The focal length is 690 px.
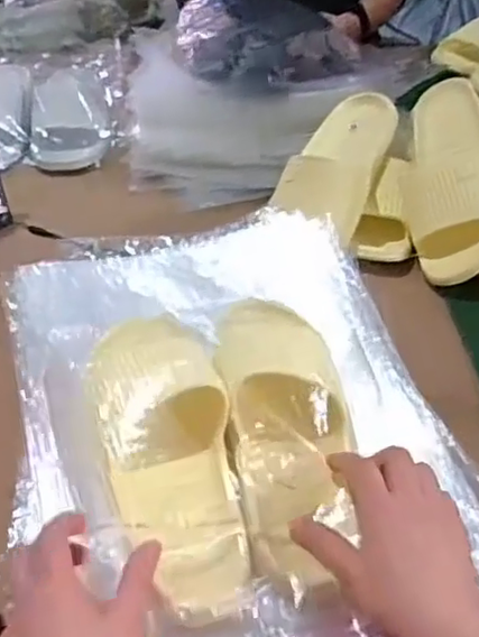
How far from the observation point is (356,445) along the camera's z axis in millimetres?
554

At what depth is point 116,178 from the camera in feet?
2.859

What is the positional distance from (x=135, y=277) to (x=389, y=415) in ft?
0.892

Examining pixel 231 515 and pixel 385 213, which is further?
pixel 385 213

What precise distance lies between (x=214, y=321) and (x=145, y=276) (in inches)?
3.60

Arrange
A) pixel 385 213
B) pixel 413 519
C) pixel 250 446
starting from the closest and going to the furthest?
pixel 413 519 < pixel 250 446 < pixel 385 213

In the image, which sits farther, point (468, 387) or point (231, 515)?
point (468, 387)

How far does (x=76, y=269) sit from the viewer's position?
662mm

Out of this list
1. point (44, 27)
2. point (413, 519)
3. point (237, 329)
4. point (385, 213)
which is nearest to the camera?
point (413, 519)

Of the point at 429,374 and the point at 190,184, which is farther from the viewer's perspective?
the point at 190,184

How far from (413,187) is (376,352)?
9.36 inches

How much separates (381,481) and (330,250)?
281mm

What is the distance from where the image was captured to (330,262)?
68.0 cm

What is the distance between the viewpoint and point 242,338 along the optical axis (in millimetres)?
618

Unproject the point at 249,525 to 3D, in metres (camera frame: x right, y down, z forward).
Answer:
(0.007, 0.150, 0.499)

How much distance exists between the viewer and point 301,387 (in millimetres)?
526

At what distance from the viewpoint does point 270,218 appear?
0.715 meters

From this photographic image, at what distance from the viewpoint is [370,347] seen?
609mm

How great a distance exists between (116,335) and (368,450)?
0.766 feet

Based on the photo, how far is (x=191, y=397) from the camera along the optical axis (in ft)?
1.713

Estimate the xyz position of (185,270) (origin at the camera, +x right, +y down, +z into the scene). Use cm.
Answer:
(-5.3, -4.7, 67.4)

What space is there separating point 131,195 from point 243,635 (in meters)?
0.556

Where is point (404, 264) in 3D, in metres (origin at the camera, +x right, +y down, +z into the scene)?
(0.180, -0.060, 0.764)
